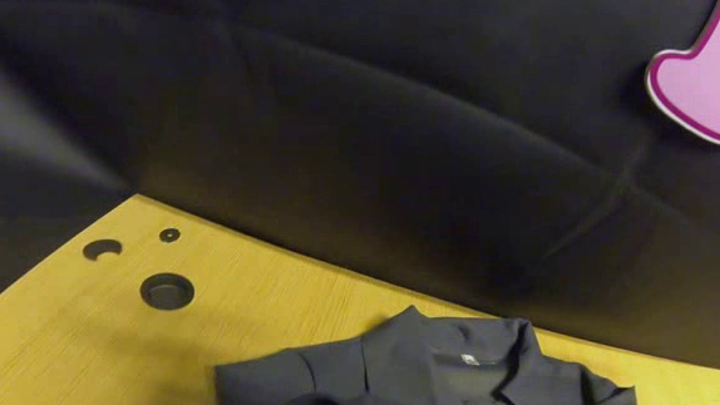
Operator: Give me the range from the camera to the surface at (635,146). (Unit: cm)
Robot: 25.4 cm
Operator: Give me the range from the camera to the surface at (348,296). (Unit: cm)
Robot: 41.8 cm
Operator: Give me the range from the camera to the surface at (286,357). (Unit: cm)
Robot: 30.4 cm
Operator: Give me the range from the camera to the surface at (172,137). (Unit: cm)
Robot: 35.5 cm
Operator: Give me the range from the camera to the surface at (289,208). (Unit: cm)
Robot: 39.0 cm
